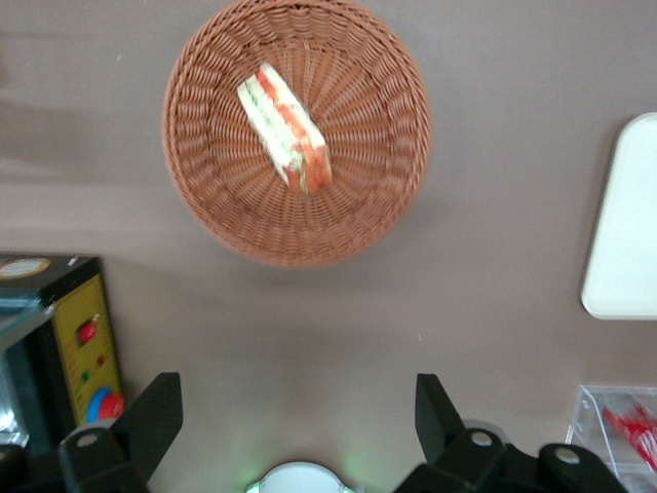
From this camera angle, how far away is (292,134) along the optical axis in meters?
0.389

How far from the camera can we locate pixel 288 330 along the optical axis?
22.61 inches

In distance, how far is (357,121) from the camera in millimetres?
471

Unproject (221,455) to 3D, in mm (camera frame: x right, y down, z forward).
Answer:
(-181, 335, 652)

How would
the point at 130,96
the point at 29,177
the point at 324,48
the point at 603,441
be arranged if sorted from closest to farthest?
the point at 324,48
the point at 130,96
the point at 29,177
the point at 603,441

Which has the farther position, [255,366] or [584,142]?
[255,366]

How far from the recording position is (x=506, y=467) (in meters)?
0.099

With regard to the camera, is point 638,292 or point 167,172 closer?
point 167,172

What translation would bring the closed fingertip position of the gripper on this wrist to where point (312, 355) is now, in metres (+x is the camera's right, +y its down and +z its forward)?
(-0.015, 0.101, 0.424)

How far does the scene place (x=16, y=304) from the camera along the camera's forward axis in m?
0.432

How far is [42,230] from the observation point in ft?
1.750

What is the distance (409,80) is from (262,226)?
0.785 feet

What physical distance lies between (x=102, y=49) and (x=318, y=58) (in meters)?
0.254

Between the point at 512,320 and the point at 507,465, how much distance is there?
1.678ft

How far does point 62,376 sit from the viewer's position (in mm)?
465

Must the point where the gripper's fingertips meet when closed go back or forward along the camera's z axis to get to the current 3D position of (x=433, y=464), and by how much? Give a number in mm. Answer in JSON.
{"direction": "back", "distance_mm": 73}

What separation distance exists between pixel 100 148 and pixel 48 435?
354 millimetres

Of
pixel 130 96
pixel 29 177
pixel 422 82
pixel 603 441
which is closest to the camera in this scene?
pixel 422 82

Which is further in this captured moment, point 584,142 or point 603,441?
point 603,441

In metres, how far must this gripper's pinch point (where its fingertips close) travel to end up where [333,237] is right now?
0.339

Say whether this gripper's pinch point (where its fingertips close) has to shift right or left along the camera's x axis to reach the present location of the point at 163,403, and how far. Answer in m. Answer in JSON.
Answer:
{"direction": "left", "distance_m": 0.044}

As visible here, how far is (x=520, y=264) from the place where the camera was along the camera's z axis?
535 millimetres

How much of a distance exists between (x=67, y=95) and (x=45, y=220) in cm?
16.8

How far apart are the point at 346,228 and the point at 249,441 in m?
0.395

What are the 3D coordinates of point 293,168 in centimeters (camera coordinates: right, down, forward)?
(-3.7, -8.1, 39.0)

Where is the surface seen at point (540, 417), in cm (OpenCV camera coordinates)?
(32.5, 25.7, 61.5)

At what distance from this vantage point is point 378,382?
600 mm
